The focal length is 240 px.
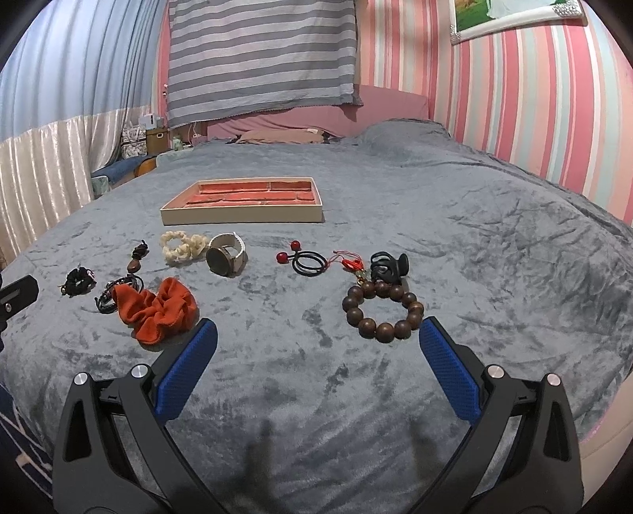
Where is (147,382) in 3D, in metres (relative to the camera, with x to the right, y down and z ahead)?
(-0.055, 0.043, 0.058)

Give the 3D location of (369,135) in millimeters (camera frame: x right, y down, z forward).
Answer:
(391, -858, 1633)

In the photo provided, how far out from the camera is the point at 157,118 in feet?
5.873

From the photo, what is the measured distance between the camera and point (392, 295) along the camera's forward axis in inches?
11.67

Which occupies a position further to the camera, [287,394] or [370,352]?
[370,352]

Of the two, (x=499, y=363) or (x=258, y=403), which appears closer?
(x=258, y=403)

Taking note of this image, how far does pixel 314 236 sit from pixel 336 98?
184.6cm

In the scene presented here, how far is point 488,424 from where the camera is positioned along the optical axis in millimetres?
41

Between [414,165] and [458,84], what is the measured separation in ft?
4.026

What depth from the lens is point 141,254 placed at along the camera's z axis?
13.24 inches

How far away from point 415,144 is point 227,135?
160.4cm

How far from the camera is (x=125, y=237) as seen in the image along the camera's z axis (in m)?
0.389

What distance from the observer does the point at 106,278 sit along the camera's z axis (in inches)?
10.95

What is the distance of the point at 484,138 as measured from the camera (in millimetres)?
1162

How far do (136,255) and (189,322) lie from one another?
0.213m

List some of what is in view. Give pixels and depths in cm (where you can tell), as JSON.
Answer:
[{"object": "watch", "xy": [228, 255], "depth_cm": 30.3}, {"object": "wooden bead bracelet", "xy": [383, 312]}, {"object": "orange scrunchie", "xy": [156, 308], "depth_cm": 21.5}]

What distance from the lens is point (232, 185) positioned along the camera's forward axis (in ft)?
2.097

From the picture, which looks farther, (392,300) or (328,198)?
(328,198)
